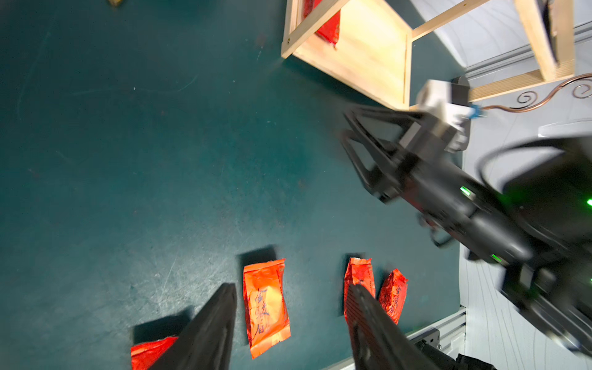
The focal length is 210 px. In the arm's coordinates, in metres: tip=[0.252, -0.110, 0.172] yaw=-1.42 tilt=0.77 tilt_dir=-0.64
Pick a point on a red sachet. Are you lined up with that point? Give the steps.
Red sachet: pixel (393, 290)
Going straight down, the gripper lands at: (209, 234)
Offset right in the picture ~ 0.320 m
Offset up in the picture ~ -0.130 m
Picture right, in the arm's axes = (cos(yaw), sin(yaw)) = (cos(-1.42), sin(-1.42)) = (0.150, -0.989)
Picture up, in the arm's axes = (-sin(yaw), cos(yaw)) = (0.989, 0.150)
Move = offset right * picture right + offset up * picture up = 0.320 * (0.150, -0.989) + (-0.130) * (0.989, 0.150) = (-0.081, -0.336) m
New position = tip + move = (0.252, -0.110) + (-0.081, -0.336) = (0.171, -0.446) m
Distance to move = sqrt((-0.081)**2 + (-0.336)**2) = 0.346 m
Lined up (within 0.02 m)? 0.346 >= 0.02, so no
